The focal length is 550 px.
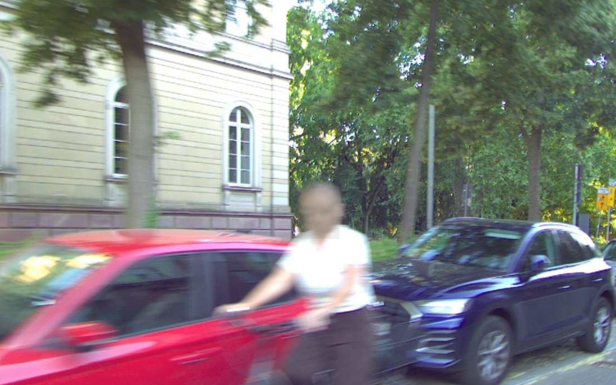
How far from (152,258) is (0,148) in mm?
16349

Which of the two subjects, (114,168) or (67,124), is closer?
(67,124)

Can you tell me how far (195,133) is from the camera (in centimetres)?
2193

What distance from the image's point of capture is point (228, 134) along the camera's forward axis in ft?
75.7

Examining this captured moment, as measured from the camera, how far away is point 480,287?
5.46 meters

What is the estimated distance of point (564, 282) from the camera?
633cm

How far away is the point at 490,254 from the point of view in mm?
7609

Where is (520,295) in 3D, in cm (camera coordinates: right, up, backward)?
(214, -101, -568)

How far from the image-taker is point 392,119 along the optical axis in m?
35.0

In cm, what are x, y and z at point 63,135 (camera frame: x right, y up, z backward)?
(-822, 186, -1813)

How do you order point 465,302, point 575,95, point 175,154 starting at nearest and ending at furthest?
point 465,302 < point 575,95 < point 175,154

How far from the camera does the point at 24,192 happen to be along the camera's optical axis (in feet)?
56.0

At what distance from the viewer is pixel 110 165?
72.1ft

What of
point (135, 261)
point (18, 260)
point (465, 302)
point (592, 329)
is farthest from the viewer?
point (592, 329)

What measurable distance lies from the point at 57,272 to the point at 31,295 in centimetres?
18

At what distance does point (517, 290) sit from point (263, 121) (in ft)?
64.6

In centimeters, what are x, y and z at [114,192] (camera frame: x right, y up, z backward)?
(-692, 0, -1919)

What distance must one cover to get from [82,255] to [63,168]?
16458 millimetres

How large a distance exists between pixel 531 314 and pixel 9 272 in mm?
5043

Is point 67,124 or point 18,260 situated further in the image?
point 67,124

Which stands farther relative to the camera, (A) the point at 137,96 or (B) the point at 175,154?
(B) the point at 175,154

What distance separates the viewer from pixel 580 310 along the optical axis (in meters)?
6.75

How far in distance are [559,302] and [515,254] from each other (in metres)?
0.78
